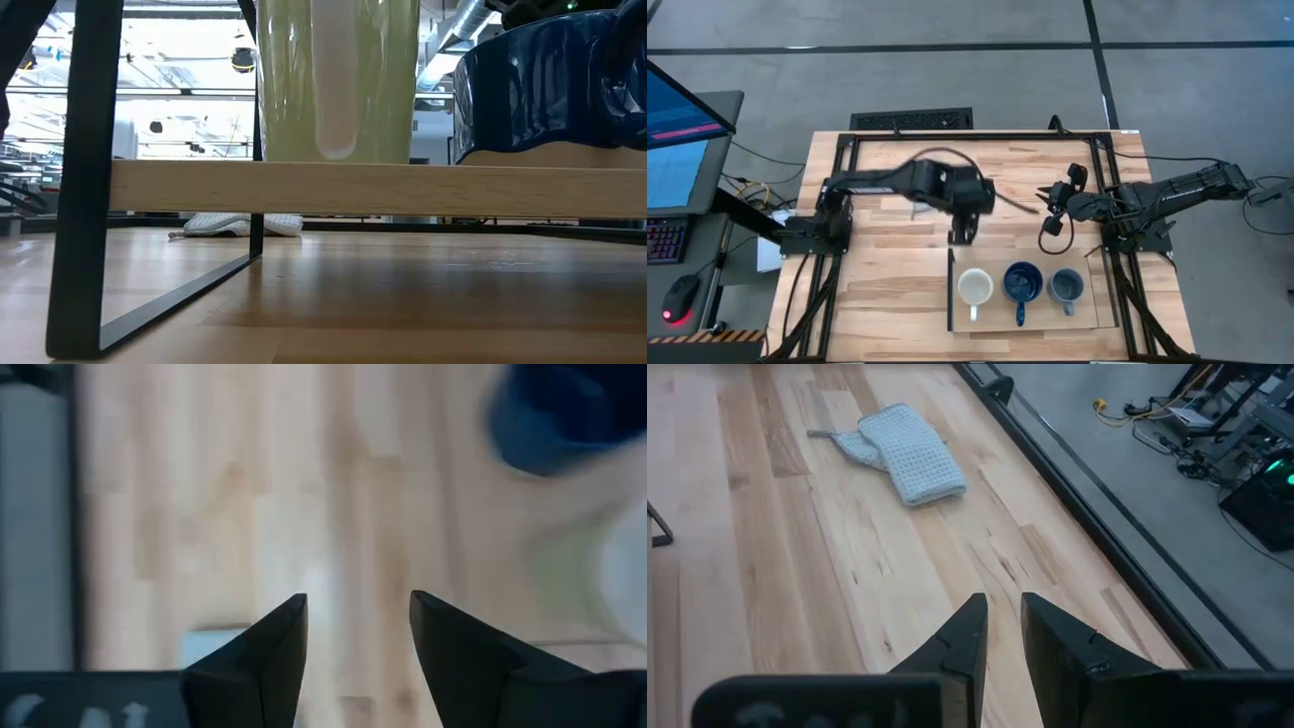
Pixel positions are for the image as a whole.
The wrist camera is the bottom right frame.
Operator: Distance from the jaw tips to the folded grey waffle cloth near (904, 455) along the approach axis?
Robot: Around 32.9cm forward.
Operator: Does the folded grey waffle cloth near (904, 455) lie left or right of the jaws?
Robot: Left for the folded grey waffle cloth near (904, 455).
